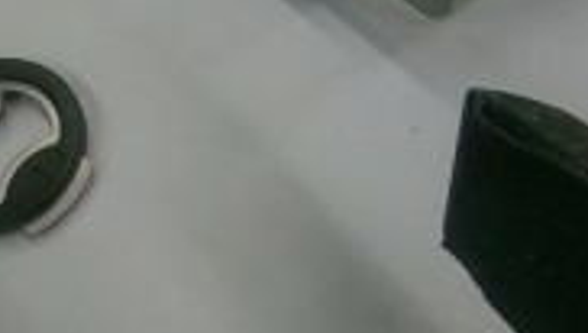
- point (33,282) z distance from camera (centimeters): 15
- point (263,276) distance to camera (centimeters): 15
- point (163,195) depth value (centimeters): 16
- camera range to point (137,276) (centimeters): 15
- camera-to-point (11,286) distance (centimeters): 15
